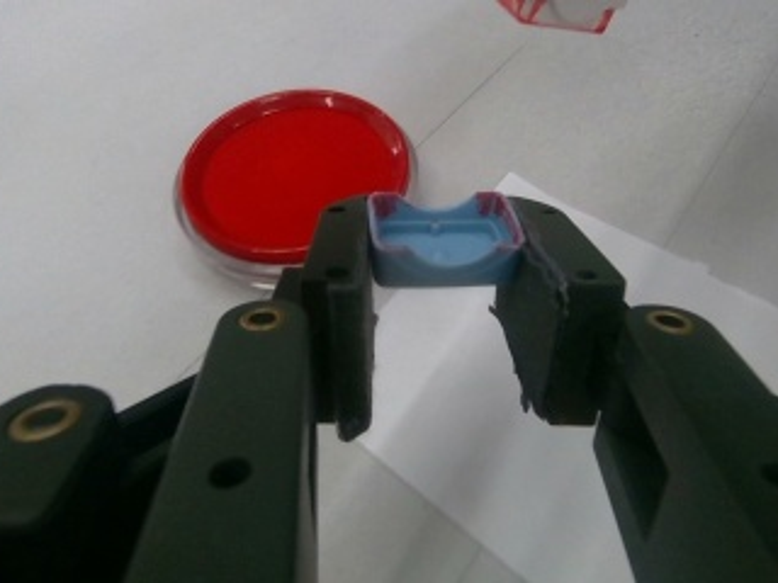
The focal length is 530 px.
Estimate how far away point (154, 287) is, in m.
0.168
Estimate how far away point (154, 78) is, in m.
0.225
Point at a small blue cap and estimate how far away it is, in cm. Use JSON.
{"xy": [441, 239], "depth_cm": 8.4}
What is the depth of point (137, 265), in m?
0.172
